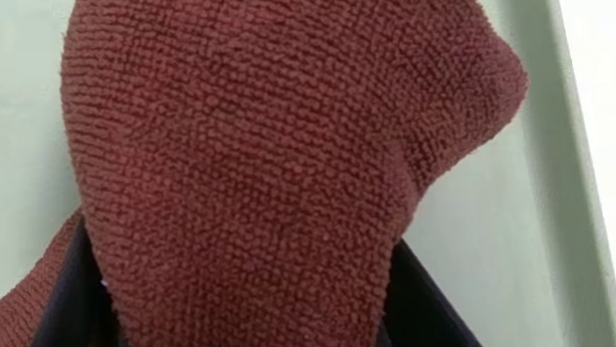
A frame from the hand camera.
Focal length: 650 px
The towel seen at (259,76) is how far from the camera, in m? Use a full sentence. The distance between the lens and the towel seen at (259,76) is 0.08 m.
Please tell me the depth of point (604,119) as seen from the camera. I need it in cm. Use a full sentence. From where the picture was taken, point (604,119) is about 18 cm away.
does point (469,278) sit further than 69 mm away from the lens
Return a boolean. True
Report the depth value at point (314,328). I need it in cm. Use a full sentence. The distance from the camera to point (314,328) is 8 cm.
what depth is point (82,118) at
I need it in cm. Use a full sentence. Point (82,118) sits 8 cm from the camera.
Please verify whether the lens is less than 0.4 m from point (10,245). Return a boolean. True
